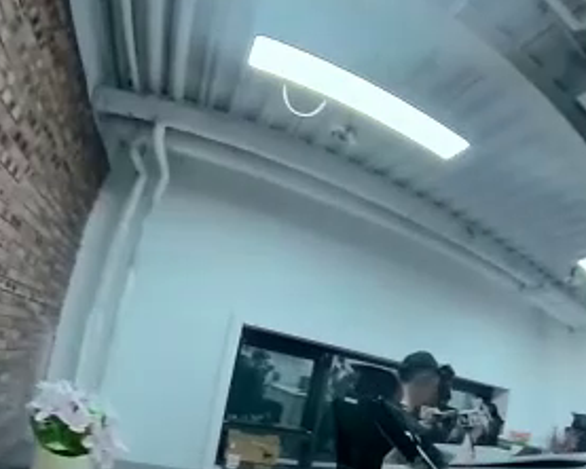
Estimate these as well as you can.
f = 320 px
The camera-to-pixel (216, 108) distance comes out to 9 ft.
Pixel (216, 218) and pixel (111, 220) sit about 3 ft from each other.
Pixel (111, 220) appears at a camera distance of 8 ft.
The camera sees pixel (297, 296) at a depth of 9 ft.
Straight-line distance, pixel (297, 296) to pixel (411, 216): 4 ft.
